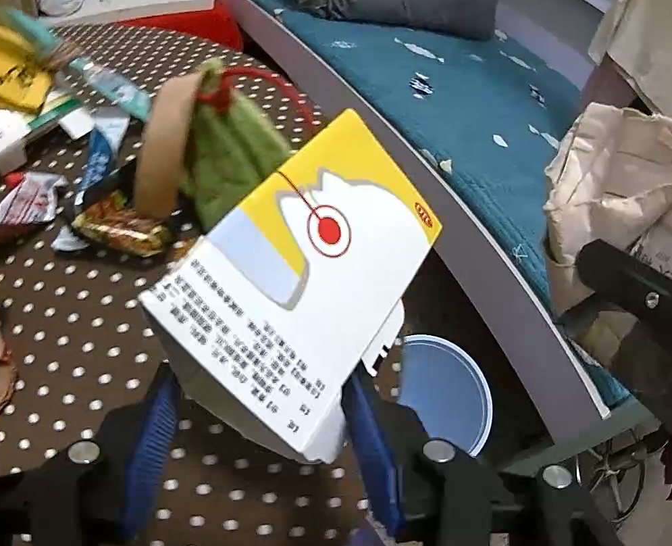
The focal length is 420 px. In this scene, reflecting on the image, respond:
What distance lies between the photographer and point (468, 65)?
46.92 inches

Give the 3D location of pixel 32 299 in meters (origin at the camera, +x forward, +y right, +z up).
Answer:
(0.147, -0.132, -0.012)

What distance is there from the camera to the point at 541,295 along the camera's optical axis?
64.9cm

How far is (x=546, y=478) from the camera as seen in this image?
7.0 cm

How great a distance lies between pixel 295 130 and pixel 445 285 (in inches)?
38.74

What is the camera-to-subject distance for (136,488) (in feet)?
0.218

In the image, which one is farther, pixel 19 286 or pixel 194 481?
pixel 19 286

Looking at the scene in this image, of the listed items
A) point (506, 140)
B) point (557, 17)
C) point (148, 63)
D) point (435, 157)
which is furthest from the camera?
point (557, 17)

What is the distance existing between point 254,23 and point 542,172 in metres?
1.070

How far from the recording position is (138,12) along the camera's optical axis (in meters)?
1.105

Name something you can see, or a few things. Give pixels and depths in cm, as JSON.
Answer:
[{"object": "polka-dot counter", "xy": [93, 330], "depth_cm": 14.9}, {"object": "green cloth pouch", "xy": [235, 154], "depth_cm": 16.7}, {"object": "bed", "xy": [458, 100], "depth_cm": 98.8}, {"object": "brown paper strip", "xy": [164, 147], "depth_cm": 14.1}, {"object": "blue bucket", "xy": [448, 390], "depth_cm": 77.4}]

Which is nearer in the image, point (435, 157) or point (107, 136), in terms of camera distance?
point (107, 136)

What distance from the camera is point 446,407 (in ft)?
2.580

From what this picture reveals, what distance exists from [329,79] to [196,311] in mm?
1040

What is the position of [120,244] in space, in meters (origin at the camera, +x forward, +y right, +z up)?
(0.158, -0.090, 0.012)

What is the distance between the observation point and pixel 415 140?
0.823m

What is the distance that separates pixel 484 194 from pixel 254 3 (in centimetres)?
107.1

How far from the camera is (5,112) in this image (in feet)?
0.543
